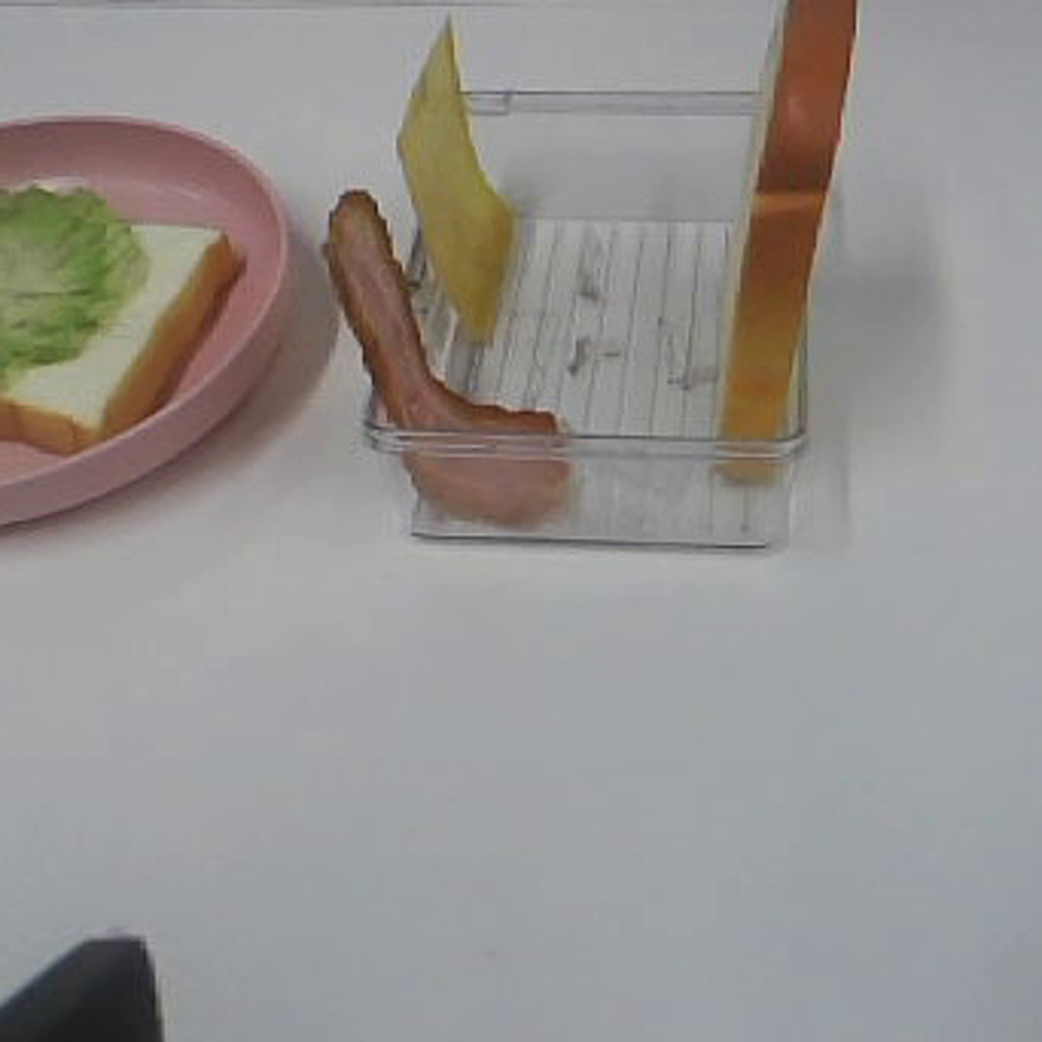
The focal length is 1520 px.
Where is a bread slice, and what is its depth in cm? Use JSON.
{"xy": [808, 71], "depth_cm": 42.0}
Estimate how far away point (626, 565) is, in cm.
47.5
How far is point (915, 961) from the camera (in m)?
0.382
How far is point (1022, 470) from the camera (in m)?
0.494
